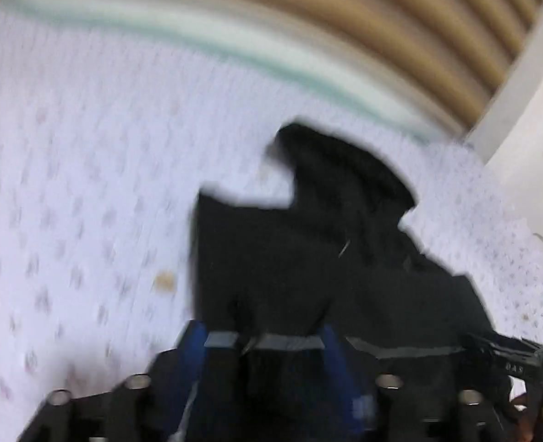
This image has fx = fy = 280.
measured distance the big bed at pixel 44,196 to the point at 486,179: 98.2 cm
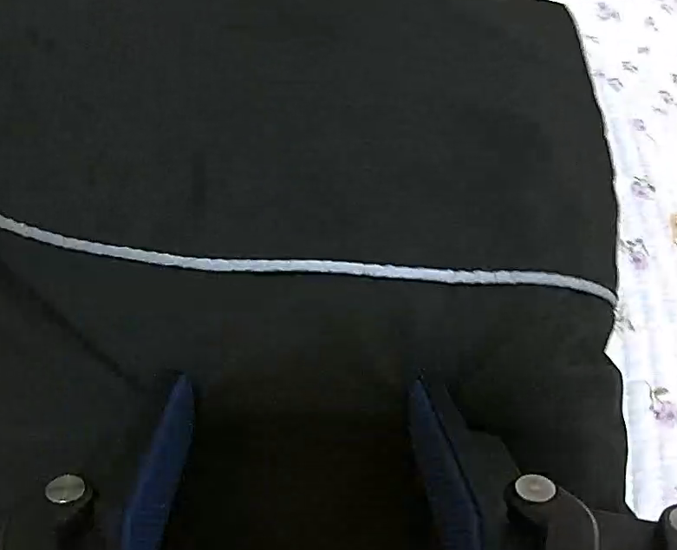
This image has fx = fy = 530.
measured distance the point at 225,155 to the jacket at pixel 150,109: 2.9 cm
